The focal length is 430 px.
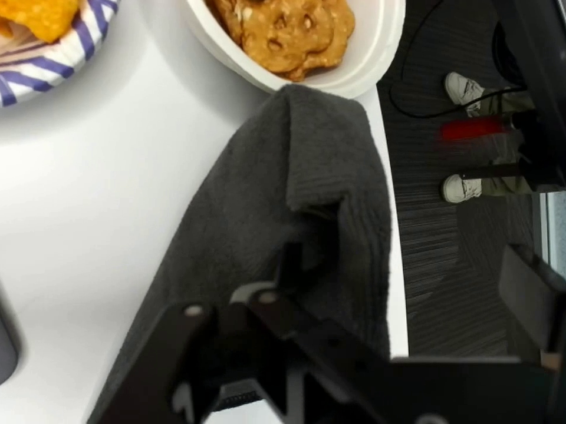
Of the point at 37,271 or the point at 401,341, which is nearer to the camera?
the point at 37,271

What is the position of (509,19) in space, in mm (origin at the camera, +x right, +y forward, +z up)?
(160, 294, 137)

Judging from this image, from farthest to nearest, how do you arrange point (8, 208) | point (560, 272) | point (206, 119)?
point (560, 272) → point (206, 119) → point (8, 208)

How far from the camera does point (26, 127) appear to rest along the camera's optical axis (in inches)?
8.22

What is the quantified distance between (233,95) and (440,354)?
1530mm

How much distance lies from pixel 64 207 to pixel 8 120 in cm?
4.4

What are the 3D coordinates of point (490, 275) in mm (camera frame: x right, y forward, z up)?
(861, 1724, -266)

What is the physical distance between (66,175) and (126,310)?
0.073 metres

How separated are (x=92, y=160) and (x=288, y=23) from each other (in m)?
0.131

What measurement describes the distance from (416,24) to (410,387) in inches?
63.65

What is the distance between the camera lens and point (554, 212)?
197.0 cm

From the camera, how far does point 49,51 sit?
0.596ft

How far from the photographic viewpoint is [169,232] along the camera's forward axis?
0.797 feet

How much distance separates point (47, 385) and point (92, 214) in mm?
83

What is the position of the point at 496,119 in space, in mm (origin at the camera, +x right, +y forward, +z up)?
(225, 440, 98)

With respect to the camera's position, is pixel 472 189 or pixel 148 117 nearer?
pixel 148 117

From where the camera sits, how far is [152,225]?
0.781 feet

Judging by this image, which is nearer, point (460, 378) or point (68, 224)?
point (460, 378)

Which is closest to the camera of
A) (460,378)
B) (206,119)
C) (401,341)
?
(460,378)

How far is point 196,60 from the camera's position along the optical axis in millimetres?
251

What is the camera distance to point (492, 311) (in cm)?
172.8

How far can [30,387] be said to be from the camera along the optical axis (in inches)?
8.24

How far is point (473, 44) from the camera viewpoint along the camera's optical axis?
165.4cm
